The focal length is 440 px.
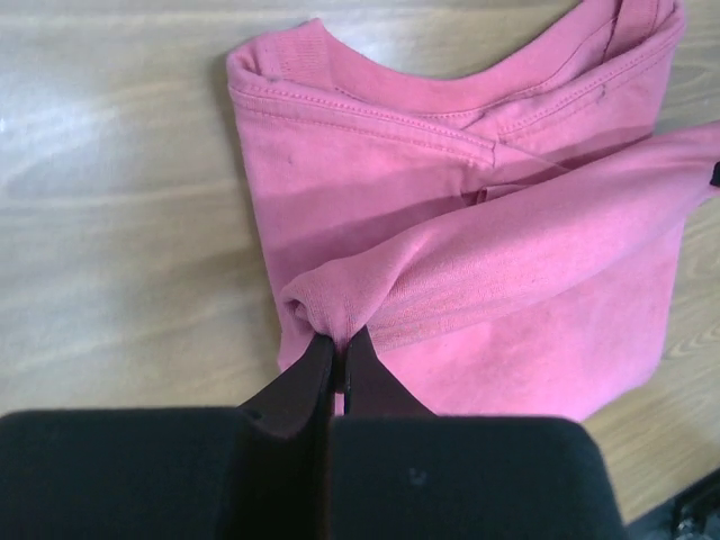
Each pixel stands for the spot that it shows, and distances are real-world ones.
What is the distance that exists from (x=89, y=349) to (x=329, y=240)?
0.343 feet

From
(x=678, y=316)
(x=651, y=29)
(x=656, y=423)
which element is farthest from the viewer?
(x=656, y=423)

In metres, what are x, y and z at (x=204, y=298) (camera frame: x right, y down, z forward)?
(-0.067, 0.009, 0.185)

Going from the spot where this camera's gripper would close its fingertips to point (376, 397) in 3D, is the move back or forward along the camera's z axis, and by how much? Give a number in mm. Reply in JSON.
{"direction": "back", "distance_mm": 67}

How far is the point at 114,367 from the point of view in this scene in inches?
7.04

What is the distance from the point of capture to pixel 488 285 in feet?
0.572

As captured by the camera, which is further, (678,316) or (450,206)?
(678,316)

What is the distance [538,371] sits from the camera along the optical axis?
263 millimetres

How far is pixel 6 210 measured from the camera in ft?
0.485

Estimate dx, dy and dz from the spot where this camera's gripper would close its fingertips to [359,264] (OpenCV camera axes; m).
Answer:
(0.005, -0.020, 0.001)

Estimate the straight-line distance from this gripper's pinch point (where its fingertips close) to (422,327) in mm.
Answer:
38

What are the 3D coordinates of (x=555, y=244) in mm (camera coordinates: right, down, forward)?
(79, -13, 181)

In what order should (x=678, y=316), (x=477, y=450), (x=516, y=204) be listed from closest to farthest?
(x=477, y=450) → (x=516, y=204) → (x=678, y=316)

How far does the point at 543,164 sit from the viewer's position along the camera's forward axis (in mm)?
212

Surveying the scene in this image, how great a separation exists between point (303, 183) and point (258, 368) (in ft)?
0.290

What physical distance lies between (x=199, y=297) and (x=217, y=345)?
24mm

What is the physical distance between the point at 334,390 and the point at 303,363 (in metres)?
0.018

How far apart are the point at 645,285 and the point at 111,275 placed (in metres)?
0.293

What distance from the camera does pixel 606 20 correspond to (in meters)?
0.214

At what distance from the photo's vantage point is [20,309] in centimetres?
15.9

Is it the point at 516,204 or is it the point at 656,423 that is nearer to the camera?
the point at 516,204

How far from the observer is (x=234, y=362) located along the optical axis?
0.200 meters

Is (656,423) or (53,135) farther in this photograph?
(656,423)

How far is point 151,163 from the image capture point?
0.161m

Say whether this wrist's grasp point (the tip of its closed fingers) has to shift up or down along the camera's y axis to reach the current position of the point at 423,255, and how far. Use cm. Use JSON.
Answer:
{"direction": "up", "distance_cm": 2.4}

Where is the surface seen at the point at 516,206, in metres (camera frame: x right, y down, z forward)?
(0.065, -0.030, 0.186)

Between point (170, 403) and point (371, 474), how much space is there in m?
0.189
